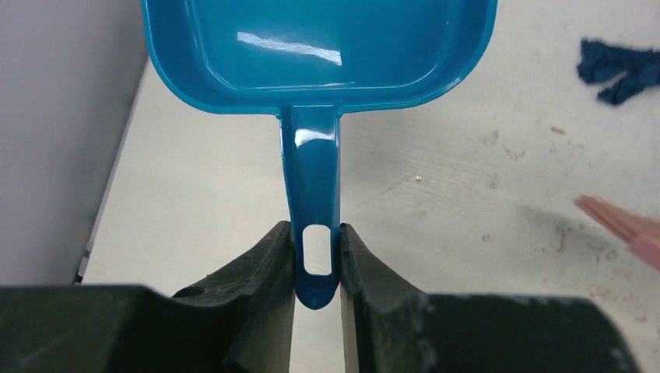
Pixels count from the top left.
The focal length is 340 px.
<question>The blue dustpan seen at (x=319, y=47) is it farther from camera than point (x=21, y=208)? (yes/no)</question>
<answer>No</answer>
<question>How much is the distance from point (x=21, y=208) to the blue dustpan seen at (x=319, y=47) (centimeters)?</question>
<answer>It's about 34.5 centimeters.</answer>
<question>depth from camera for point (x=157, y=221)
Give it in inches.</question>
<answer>Close to 13.5 inches.</answer>
